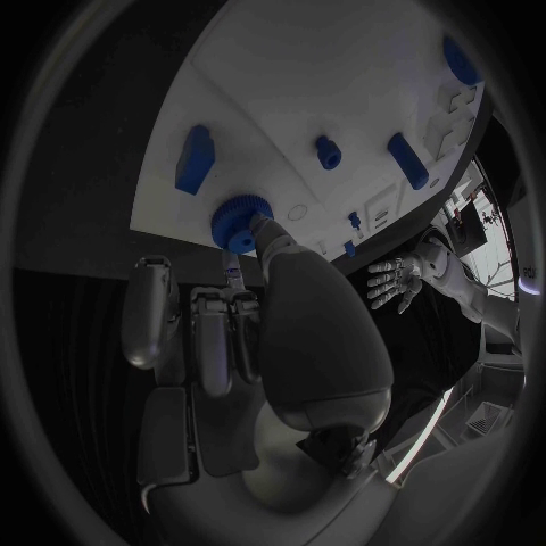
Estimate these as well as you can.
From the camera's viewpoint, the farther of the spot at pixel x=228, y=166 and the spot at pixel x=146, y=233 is the spot at pixel x=146, y=233.
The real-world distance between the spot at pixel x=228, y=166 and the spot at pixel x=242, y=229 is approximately 0.046 m.
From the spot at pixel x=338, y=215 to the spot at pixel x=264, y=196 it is 0.118 m.
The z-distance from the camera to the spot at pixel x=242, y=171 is 0.099 m.
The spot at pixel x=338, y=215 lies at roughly 0.192 m from the camera.
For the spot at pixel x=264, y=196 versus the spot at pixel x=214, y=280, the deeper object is the spot at pixel x=214, y=280.
